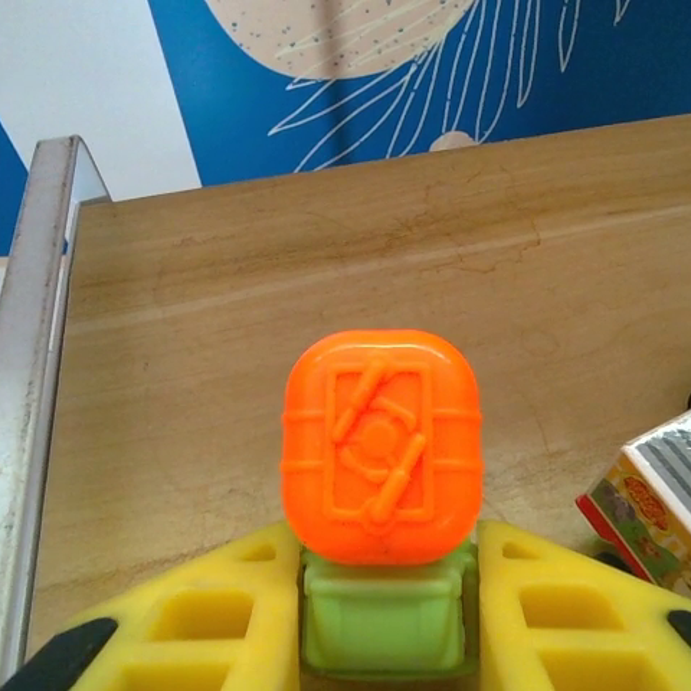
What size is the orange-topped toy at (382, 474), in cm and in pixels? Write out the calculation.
Actual size ≈ 2.8 cm
Endpoints: (382, 331), (382, 565)
Size in pixels = 565 - 331 = 234 px
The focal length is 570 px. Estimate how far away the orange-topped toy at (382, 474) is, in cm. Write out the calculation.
Distance = focal length * actual size / size in pixels = 570 * 2.8 / 234 = 6.8 cm
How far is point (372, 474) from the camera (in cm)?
6.6
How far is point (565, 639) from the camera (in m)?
0.059
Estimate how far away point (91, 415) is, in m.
0.134
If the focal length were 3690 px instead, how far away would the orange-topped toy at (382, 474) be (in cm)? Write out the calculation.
Distance = focal length * actual size / size in pixels = 3690 * 2.8 / 234 = 44.2 cm
